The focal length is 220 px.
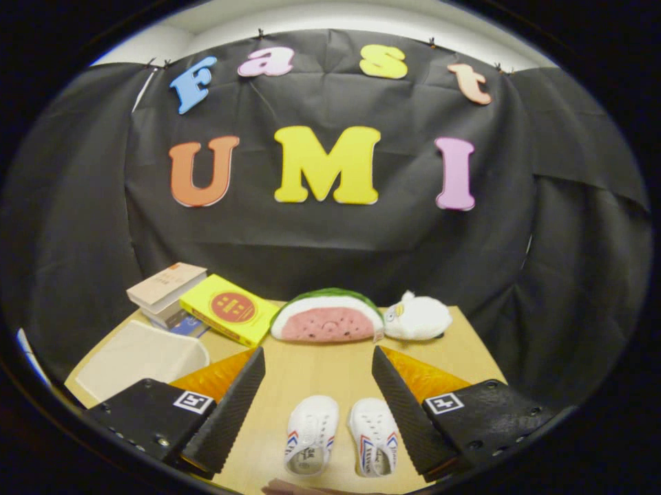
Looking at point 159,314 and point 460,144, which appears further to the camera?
point 460,144

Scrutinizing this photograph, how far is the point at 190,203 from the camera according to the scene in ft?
2.41

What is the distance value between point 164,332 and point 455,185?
0.96 m

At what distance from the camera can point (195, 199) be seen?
731mm

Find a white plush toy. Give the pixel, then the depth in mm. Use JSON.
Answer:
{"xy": [419, 317], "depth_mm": 481}

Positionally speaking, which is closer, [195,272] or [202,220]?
[195,272]

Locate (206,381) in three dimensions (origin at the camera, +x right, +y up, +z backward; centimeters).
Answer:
(-6.5, -8.0, -8.1)

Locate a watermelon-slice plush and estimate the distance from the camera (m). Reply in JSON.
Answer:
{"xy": [328, 318], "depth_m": 0.512}

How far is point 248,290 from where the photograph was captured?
80.4cm

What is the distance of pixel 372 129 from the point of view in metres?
0.65

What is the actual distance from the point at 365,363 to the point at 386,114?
88.5 centimetres

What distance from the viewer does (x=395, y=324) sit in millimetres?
497

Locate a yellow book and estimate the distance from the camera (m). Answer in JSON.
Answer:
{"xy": [228, 310], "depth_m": 0.527}

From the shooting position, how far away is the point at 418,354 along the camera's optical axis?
467 millimetres

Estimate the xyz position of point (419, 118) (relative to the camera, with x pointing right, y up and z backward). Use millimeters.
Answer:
(326, 543, -627)

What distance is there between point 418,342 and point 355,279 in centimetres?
34.3

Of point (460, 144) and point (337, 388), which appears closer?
point (337, 388)

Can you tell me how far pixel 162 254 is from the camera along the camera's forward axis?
31.37 inches

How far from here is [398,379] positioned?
0.09m

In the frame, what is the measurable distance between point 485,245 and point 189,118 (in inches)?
54.35

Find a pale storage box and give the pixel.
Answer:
(141,358)
